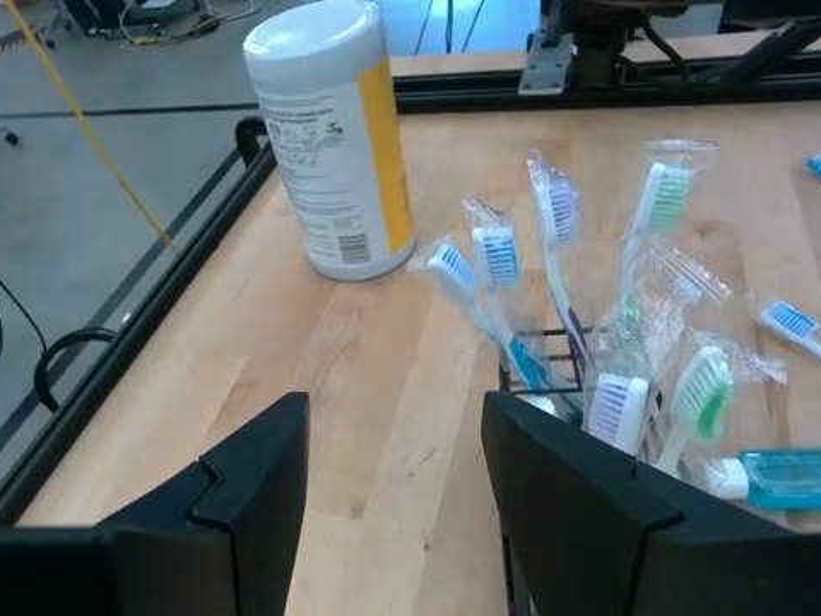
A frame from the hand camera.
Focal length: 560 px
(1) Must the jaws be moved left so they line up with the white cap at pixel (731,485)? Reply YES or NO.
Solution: NO
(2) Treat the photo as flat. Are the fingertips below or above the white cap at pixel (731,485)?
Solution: Above
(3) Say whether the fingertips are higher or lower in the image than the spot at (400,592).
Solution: Higher
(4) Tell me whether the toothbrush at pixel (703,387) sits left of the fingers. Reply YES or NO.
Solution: NO
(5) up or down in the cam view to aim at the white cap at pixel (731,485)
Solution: Down
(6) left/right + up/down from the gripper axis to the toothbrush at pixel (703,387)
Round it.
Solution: Right 4 inches, then down 1 inch
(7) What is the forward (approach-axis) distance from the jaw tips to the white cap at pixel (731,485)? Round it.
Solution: 6 inches
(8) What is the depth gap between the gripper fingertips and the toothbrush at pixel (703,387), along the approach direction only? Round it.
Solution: 2 inches
